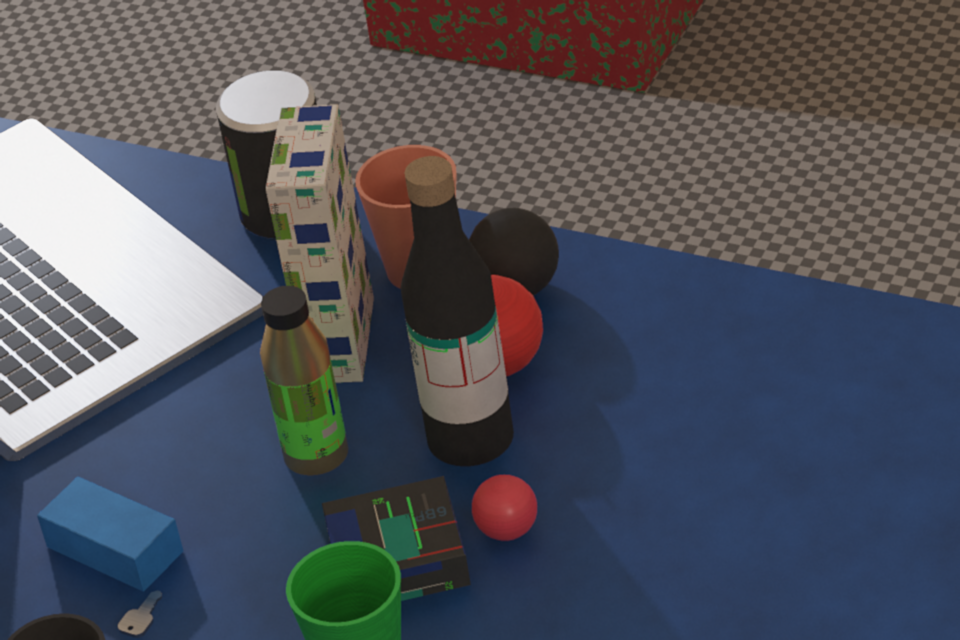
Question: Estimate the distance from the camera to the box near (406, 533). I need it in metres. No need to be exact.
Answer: Looks like 1.7 meters.

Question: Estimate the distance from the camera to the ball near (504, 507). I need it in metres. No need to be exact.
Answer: Looks like 1.7 meters.

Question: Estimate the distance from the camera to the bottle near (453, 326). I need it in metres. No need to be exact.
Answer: Looks like 1.7 meters.

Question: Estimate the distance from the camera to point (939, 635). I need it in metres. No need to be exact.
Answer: Looks like 1.6 meters.

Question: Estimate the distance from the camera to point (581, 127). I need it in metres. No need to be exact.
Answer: Looks like 3.2 meters.

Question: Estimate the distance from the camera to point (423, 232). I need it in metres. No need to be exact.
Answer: Looks like 1.7 meters.

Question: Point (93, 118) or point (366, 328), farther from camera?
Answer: Point (93, 118) is farther.

